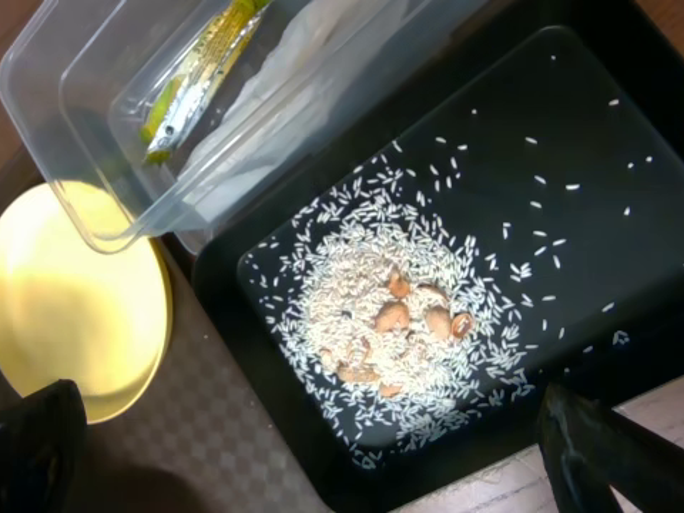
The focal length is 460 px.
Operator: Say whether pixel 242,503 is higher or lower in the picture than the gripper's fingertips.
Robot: lower
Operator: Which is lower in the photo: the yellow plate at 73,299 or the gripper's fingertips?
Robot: the gripper's fingertips
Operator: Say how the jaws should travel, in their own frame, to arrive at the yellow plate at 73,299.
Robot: 18.8 centimeters to the left / 11.5 centimeters down / 24.8 centimeters forward
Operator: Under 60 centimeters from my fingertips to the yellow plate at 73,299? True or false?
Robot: true
